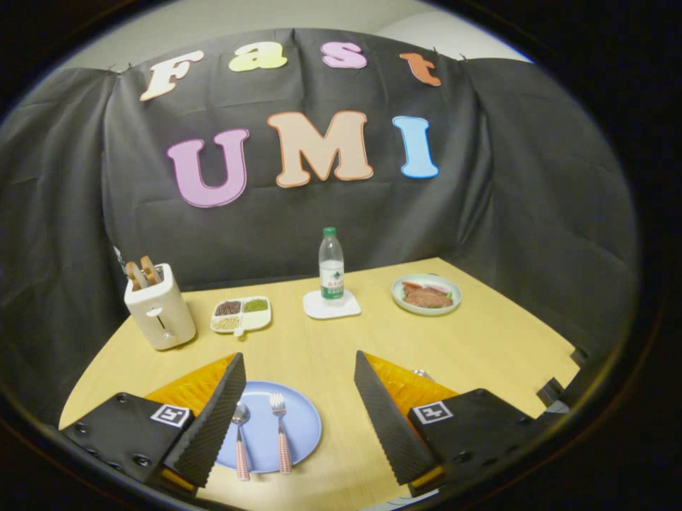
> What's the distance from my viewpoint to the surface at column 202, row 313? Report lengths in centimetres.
56.9 centimetres
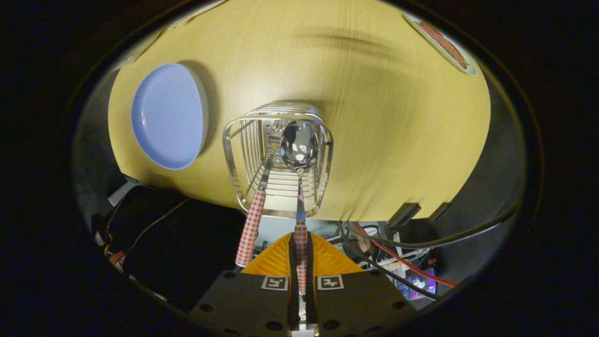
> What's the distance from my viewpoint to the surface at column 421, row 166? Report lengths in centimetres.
21.1 centimetres
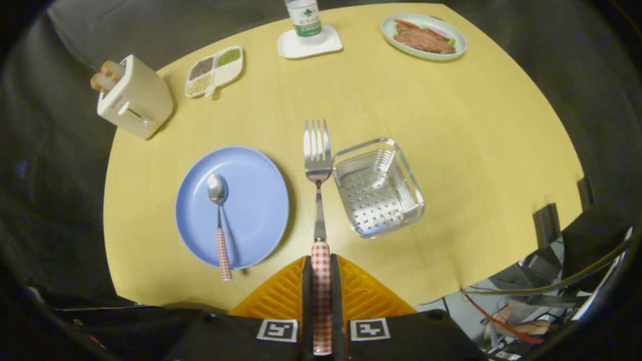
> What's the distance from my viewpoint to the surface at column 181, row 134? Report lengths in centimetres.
41.5 centimetres
